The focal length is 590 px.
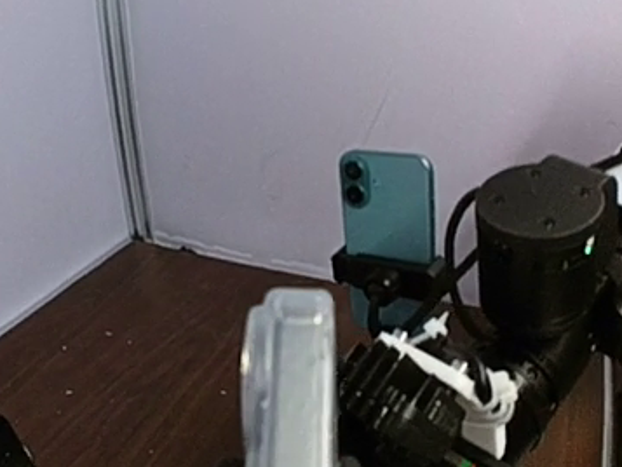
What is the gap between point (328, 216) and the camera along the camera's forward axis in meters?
0.833

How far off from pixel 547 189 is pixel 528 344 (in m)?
0.069

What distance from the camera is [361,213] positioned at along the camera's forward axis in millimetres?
426

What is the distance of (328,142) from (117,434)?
45.8 cm

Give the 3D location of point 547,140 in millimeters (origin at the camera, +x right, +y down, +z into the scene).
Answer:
(286, -107, 660)

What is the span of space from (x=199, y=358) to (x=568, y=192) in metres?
0.502

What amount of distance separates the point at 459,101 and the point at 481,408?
0.528 m

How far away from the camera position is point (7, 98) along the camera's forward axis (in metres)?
0.680

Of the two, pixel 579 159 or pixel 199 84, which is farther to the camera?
pixel 199 84

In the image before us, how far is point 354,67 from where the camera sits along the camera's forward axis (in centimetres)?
72.2

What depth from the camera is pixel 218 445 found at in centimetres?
53.2

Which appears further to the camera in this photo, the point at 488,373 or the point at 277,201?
the point at 277,201

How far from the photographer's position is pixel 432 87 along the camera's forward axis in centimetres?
69.4

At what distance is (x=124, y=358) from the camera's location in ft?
2.134

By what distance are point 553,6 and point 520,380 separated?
50.6 centimetres

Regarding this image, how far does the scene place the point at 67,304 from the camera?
0.753 meters

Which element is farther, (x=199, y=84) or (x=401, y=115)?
(x=199, y=84)

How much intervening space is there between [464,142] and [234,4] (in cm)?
35.8

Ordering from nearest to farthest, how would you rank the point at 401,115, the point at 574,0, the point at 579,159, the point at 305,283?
the point at 574,0 → the point at 579,159 → the point at 401,115 → the point at 305,283

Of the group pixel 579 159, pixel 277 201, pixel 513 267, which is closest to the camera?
pixel 513 267

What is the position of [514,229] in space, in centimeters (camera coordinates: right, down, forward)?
(8.2, -0.1, 22.6)

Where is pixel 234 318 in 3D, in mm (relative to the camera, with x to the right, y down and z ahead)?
(-95, 106, 723)

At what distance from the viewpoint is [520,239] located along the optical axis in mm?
223
